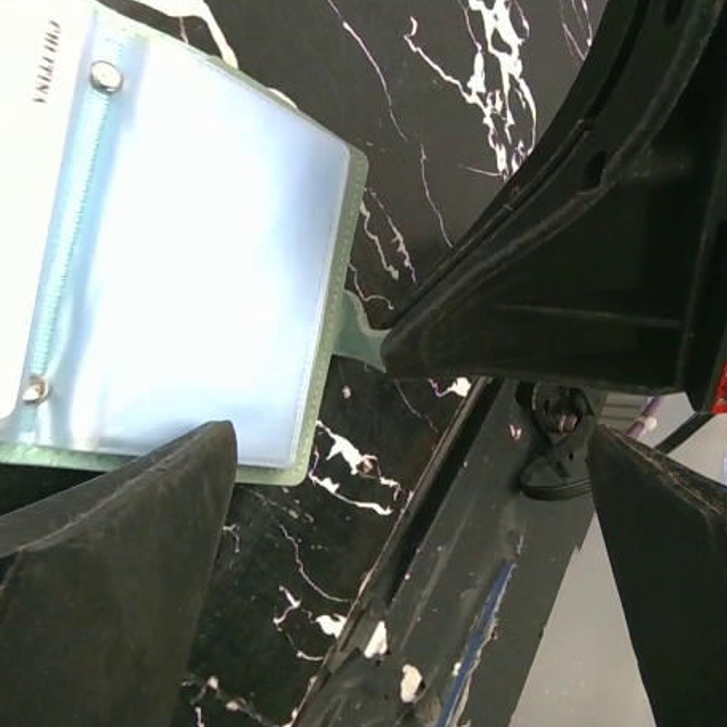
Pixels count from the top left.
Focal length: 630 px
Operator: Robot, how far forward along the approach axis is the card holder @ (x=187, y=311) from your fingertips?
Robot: That'd be 2.2 centimetres.
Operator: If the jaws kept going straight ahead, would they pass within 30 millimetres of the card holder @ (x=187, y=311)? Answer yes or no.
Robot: No
